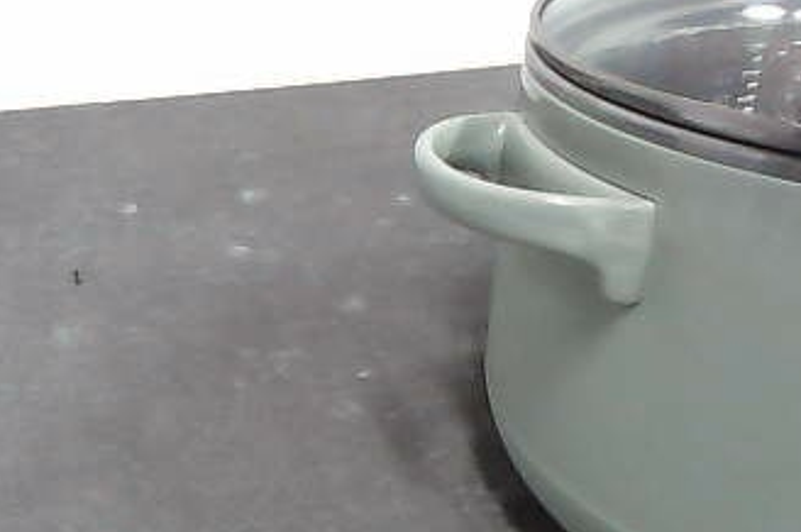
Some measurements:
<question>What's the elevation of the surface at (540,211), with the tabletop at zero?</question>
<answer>Approximately 121 mm</answer>
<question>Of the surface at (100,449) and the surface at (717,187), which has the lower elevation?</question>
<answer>The surface at (100,449)</answer>
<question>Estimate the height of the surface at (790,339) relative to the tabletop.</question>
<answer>Approximately 103 mm</answer>
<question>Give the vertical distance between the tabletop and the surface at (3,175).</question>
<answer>Approximately 0 mm</answer>
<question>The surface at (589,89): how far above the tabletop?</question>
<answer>Approximately 140 mm</answer>
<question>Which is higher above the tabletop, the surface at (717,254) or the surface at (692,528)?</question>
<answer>The surface at (717,254)</answer>
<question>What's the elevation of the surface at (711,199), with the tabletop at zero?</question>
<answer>Approximately 127 mm</answer>
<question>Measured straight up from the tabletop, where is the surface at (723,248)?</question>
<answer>Approximately 118 mm</answer>
